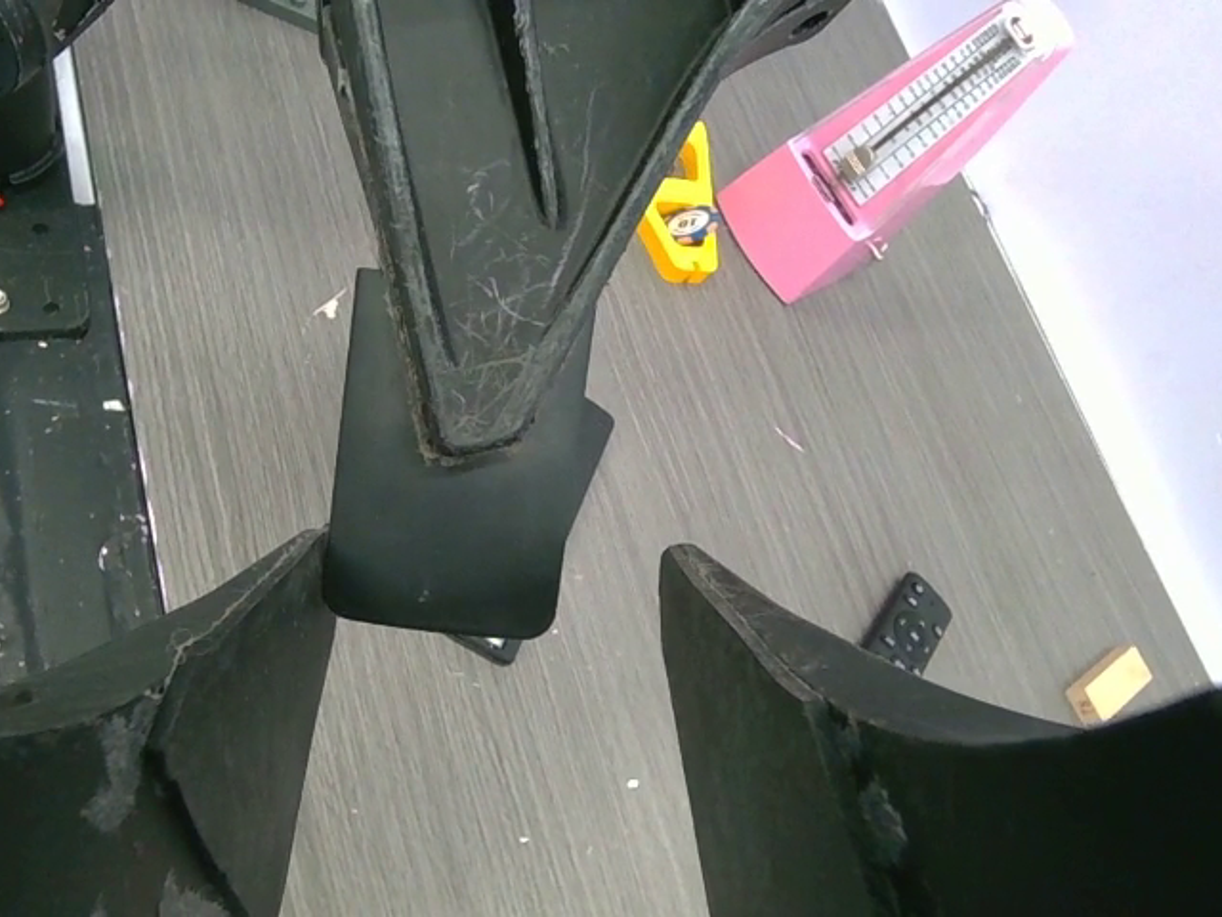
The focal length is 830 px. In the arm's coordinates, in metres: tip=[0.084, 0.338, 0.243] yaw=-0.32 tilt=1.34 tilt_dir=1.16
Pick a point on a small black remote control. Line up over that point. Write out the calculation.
Small black remote control: at (915, 616)
Where the gripper would land: (495, 554)
Error right in the picture ~ 0.359 m
Error up in the picture ~ 0.080 m, after correcting for the viewing angle (in raw pixels, the point is below the landing spot)
Picture right, in the arm's axes = (cos(yaw), sin(yaw)) = (cos(-0.32), sin(-0.32)) = (0.949, -0.315)
Picture up, in the arm's axes = (-sin(yaw), cos(yaw)) = (0.315, 0.949)
Move = error right * picture right + error up * picture up = 0.359 * (0.949, -0.315) + 0.080 * (0.315, 0.949) = (0.366, -0.037) m
New position = tip + move = (0.084, 0.338) + (0.366, -0.037) = (0.450, 0.301) m
Distance to move = sqrt(0.366**2 + (-0.037)**2) = 0.368 m
Lined up already (within 0.02 m)? 0.368 >= 0.02, so no
